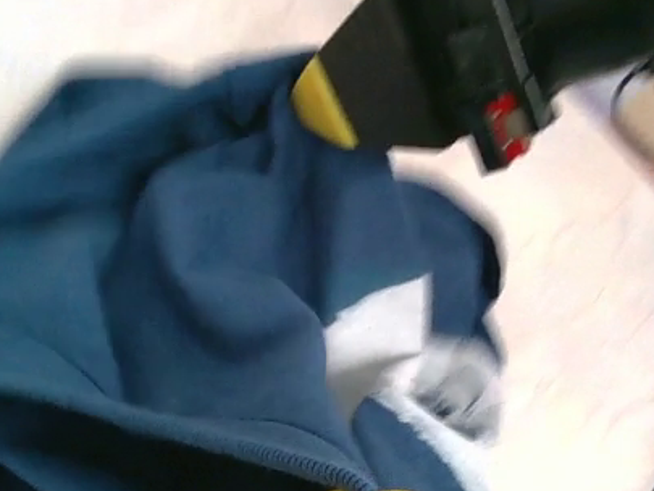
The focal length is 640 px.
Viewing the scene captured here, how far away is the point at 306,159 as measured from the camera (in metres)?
0.25

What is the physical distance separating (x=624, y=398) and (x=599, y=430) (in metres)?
0.04

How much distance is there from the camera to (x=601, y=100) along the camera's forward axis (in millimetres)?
692

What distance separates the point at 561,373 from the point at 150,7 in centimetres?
37.9

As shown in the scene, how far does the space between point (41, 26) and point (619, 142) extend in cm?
51.5

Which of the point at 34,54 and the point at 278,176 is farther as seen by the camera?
the point at 34,54

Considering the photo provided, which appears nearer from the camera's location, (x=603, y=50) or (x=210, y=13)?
(x=603, y=50)

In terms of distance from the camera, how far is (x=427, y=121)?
0.722ft

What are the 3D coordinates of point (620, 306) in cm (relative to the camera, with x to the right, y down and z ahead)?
(22.9, 4.7, 47.8)

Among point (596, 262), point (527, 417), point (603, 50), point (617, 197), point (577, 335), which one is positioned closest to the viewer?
point (603, 50)

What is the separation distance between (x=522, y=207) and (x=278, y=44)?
22.7 cm

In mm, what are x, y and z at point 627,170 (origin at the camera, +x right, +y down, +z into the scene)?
(290, -73, 599)

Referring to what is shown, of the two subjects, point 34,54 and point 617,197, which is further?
point 617,197

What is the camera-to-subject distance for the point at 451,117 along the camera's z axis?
22.0 cm

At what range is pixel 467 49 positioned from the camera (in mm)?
181

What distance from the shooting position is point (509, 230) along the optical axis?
477 millimetres

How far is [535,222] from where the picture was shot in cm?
49.4

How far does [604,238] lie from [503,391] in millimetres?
209

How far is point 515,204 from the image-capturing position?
498mm

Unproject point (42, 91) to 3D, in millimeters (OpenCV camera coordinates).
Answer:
(-163, -88, 381)

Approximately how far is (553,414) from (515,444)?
0.136ft

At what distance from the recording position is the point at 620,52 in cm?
18.8

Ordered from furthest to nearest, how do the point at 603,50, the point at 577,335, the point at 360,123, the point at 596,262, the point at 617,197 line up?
the point at 617,197, the point at 596,262, the point at 577,335, the point at 360,123, the point at 603,50
